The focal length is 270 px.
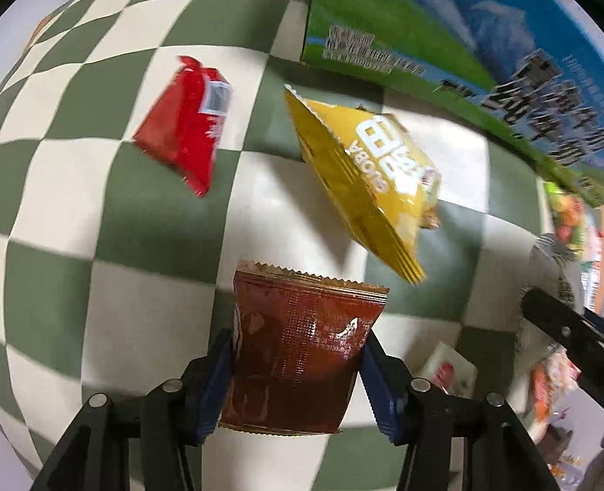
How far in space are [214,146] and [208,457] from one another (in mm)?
171

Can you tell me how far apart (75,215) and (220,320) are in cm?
10.4

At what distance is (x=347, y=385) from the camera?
100 millimetres

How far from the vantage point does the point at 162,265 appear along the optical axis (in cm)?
11.5

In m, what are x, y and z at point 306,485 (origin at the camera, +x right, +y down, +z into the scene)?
(0.004, 0.151, 0.118)

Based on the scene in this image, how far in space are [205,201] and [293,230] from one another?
0.146 feet

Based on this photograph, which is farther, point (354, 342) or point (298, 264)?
point (298, 264)

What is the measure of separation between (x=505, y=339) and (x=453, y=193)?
0.346 ft

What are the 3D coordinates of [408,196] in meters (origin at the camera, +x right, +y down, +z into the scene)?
(0.039, -0.018, 0.091)

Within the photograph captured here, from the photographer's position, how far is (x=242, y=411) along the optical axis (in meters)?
0.100

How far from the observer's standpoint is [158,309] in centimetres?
11.4

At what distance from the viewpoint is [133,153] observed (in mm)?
118

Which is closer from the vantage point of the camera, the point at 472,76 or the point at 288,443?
the point at 472,76

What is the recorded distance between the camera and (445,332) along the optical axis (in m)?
0.130

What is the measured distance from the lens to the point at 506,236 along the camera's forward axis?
13.4cm

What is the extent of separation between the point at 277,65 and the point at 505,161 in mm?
159

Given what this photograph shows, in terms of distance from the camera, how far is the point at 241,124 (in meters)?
0.124

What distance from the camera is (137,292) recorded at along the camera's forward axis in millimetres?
113

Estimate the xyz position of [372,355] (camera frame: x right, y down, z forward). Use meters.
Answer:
(0.027, 0.042, 0.093)

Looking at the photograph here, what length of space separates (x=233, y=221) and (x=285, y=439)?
4.79 inches
